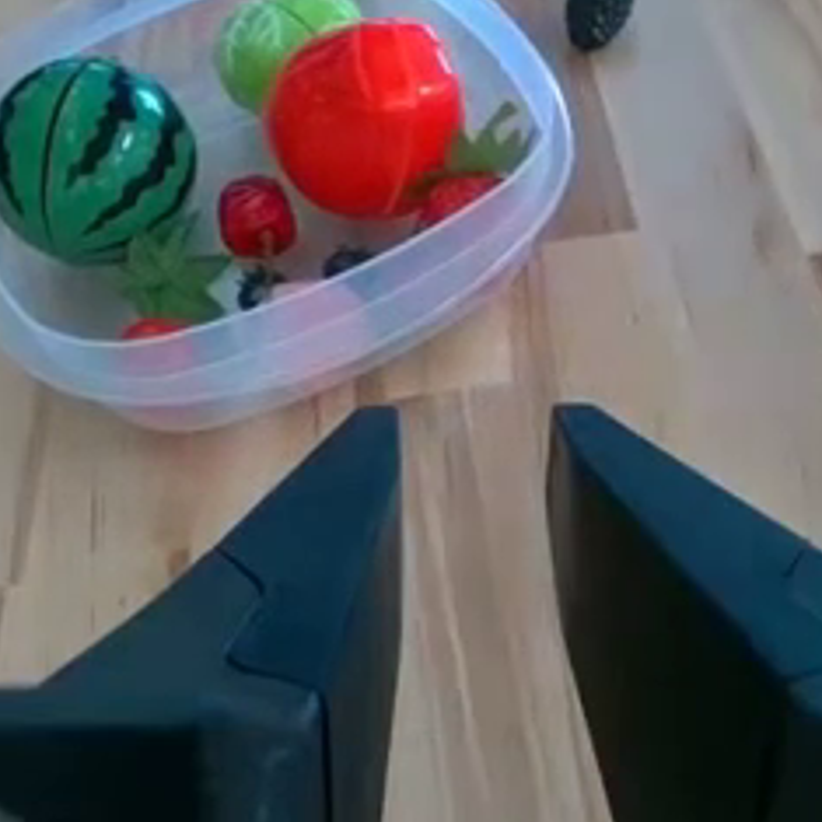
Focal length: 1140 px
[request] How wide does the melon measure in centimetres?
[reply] Approx. 5.6 centimetres
